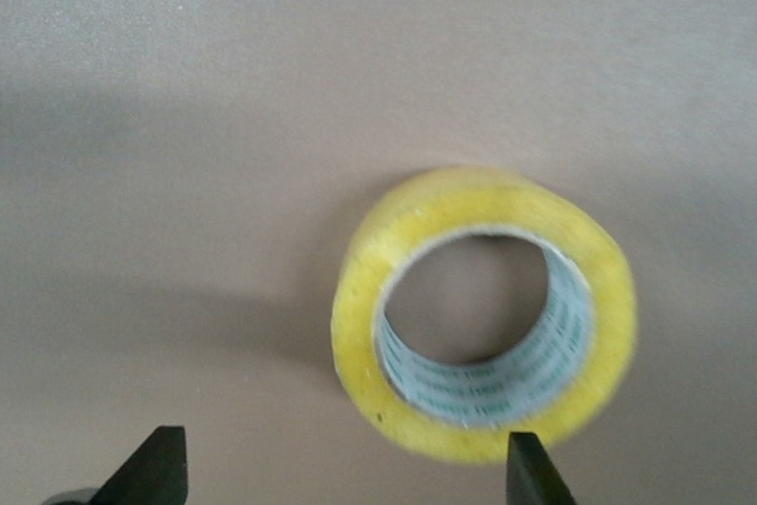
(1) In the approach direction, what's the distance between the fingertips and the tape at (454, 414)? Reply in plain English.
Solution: Close to 5.1 cm.
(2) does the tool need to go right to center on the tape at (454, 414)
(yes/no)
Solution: Yes.
